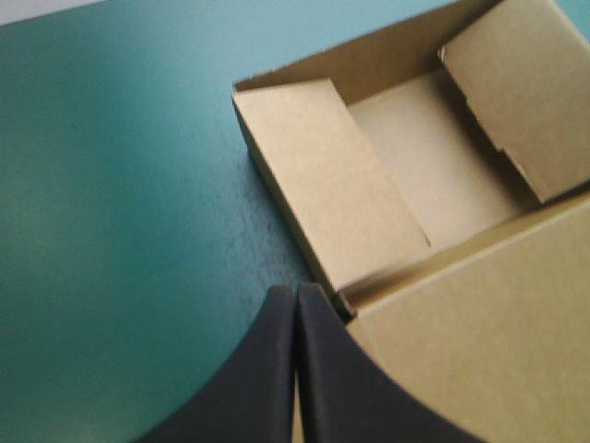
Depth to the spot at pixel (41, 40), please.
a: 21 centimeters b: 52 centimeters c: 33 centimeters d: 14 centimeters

b

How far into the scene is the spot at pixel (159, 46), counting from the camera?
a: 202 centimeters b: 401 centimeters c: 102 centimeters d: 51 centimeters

d

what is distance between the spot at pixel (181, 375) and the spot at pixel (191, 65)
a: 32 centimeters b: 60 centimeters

a

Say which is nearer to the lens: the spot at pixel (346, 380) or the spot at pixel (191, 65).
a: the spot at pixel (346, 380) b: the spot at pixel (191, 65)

a

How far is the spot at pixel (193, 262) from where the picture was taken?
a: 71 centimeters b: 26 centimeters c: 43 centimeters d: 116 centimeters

c

